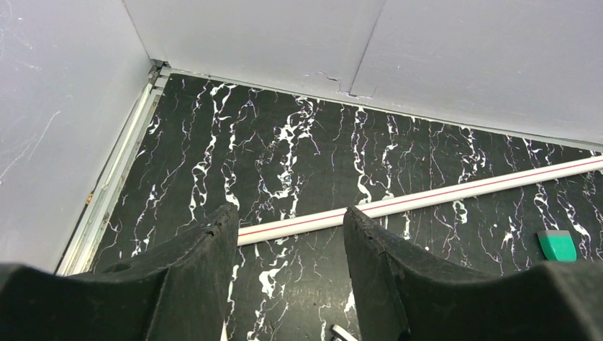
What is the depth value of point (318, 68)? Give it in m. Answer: 0.569 metres
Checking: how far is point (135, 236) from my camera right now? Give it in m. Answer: 0.460 metres
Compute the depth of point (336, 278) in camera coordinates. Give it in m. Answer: 0.467 metres
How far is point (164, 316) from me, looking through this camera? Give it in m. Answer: 0.063 metres
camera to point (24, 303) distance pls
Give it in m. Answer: 0.034 metres
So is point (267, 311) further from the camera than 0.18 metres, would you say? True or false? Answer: true
